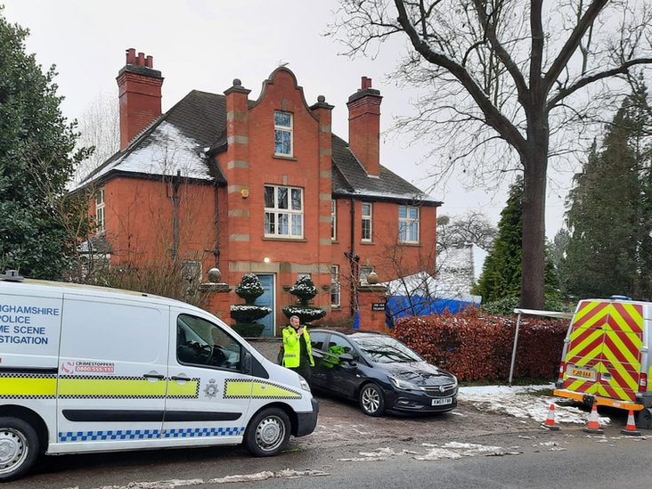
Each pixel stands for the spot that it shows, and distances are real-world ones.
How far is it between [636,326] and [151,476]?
29.5ft

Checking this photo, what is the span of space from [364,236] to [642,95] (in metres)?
12.2

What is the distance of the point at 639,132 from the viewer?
22855 millimetres

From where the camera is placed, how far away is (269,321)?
75.1ft

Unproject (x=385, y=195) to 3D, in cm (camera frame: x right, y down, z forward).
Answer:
(275, -228, 2713)

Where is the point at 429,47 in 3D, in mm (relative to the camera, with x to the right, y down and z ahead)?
(2836, -5397, 16002)

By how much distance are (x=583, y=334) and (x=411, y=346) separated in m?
3.70

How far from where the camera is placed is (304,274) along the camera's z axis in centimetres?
2359

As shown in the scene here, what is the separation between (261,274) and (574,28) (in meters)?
13.5

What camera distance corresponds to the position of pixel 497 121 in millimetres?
16859

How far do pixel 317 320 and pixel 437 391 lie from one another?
1287 cm

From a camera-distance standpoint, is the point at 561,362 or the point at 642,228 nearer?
the point at 561,362

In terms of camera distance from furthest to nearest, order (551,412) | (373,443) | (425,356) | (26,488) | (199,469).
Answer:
(425,356) > (551,412) > (373,443) > (199,469) > (26,488)

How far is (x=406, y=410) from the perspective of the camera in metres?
10.1

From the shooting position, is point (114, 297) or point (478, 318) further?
point (478, 318)

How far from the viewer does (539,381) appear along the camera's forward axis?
48.9ft

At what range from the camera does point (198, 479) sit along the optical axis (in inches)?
244

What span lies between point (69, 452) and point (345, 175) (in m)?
22.4

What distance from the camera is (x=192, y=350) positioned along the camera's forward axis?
6943mm

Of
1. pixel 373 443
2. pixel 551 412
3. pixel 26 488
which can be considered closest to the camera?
pixel 26 488

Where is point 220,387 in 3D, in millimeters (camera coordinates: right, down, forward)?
(-1273, 1716, 6935)

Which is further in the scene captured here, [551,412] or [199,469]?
[551,412]

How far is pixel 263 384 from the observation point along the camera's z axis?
7.26m
